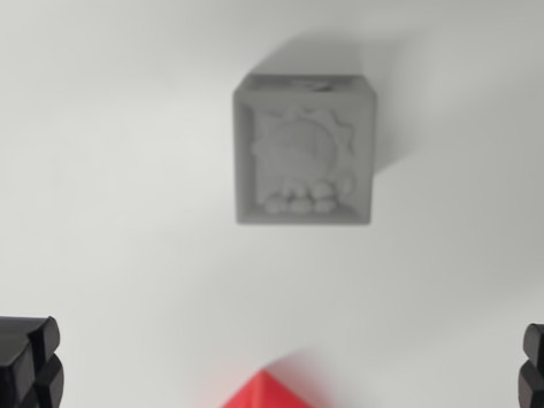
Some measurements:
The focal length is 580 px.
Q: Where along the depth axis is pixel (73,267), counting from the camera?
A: 0.303 metres
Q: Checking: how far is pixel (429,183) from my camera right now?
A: 0.276 metres
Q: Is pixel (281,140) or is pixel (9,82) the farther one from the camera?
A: pixel (9,82)
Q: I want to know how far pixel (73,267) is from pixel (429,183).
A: 0.183 metres
